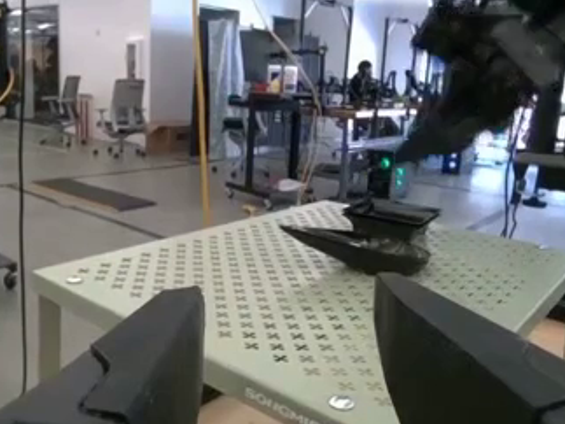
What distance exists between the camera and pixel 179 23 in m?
5.400

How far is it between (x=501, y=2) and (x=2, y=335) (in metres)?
2.253

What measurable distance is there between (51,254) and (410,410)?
3.100 metres

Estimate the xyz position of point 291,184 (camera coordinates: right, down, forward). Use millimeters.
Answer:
(56, -207, 4314)

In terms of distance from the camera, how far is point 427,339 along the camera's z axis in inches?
3.33

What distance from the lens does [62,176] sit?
15.416 ft

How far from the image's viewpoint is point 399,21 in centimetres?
489.7

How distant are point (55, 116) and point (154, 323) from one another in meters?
5.961

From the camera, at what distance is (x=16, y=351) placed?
2.094 m

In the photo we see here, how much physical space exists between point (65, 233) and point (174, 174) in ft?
5.990

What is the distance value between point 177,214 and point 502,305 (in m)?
3.556

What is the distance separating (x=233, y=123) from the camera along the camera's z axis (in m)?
4.626

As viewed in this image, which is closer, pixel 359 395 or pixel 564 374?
pixel 564 374

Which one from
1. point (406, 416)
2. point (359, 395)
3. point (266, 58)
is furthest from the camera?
point (266, 58)

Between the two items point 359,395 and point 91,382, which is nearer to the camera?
point 91,382

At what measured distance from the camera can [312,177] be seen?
450.1 cm

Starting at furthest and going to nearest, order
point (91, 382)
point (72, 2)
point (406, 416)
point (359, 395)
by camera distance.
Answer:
point (72, 2)
point (359, 395)
point (406, 416)
point (91, 382)

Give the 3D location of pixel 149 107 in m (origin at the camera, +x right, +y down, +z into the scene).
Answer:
(-1.288, -1.004, 5.352)

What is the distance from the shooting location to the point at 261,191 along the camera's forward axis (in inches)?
166.86

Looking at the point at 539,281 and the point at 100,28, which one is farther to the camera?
the point at 100,28

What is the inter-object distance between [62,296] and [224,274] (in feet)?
0.303

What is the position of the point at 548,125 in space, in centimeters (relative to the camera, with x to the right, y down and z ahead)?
(51.5, -17.0, 114.6)

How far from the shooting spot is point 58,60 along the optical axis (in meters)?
5.430
